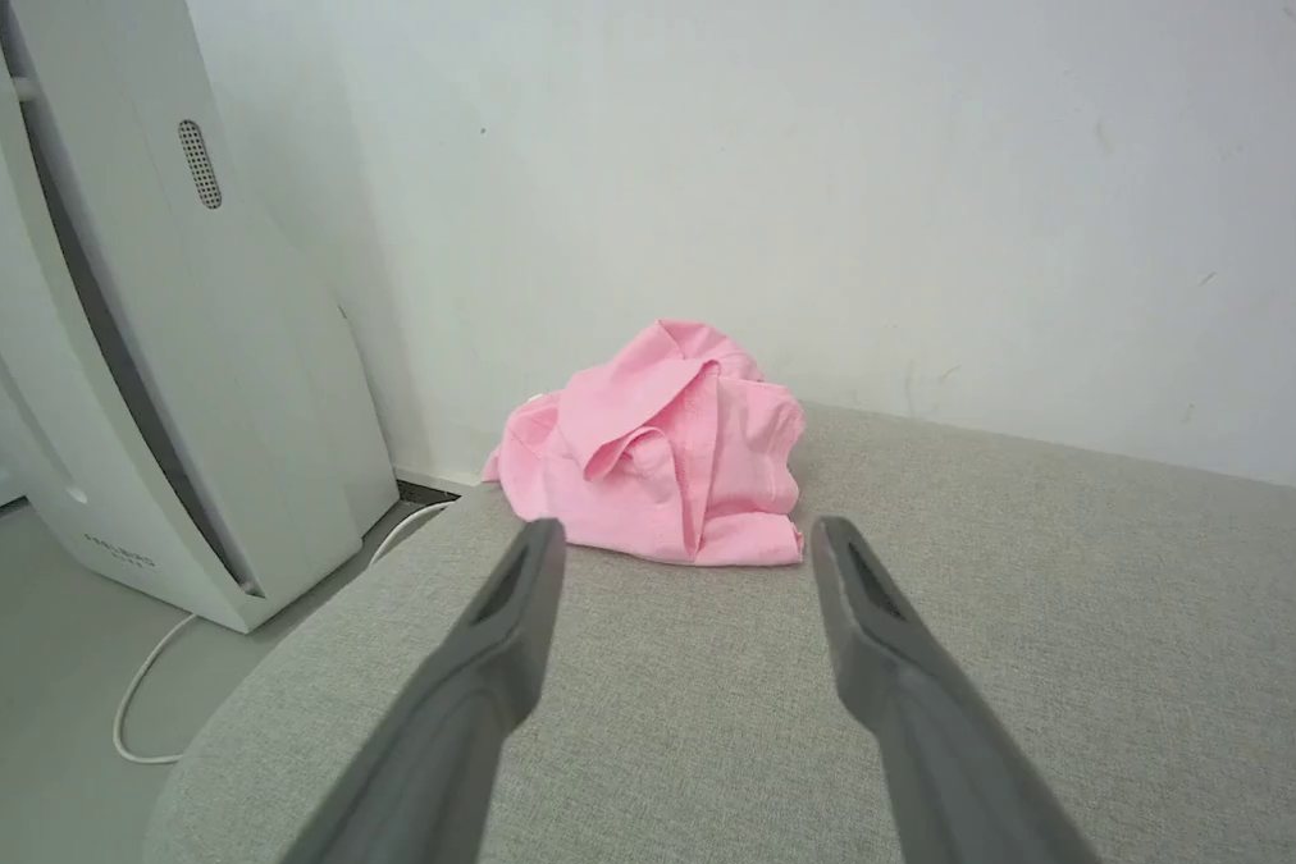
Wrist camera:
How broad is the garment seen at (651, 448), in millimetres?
About 198 millimetres
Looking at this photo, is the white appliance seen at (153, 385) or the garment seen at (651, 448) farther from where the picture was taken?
The white appliance
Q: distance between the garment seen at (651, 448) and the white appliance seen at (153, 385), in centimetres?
About 62.8 centimetres
